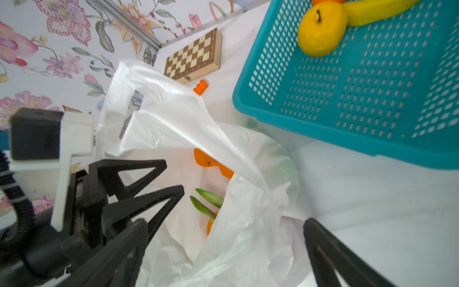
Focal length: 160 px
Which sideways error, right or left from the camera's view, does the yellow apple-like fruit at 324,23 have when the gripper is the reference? Right
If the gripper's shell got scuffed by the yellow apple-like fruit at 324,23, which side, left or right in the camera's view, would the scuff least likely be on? Left
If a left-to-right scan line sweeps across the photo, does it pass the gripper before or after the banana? Before
